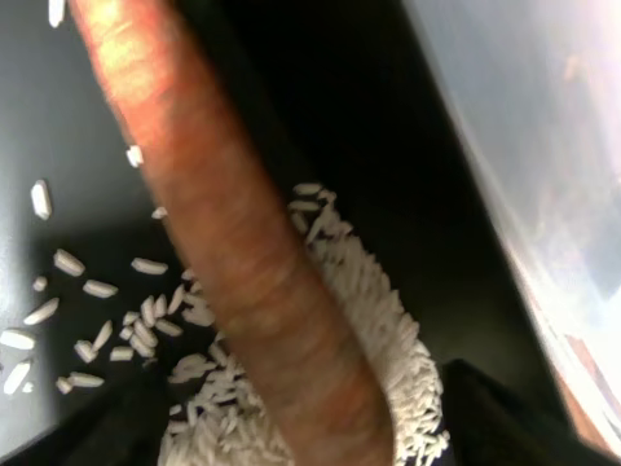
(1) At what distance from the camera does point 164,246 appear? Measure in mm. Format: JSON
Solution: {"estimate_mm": 90}
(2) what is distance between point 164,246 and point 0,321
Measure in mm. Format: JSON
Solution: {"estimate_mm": 35}
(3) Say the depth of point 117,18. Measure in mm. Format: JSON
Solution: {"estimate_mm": 67}
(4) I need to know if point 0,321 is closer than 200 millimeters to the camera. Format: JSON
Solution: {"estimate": true}
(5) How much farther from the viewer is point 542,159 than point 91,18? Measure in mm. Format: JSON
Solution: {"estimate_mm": 59}
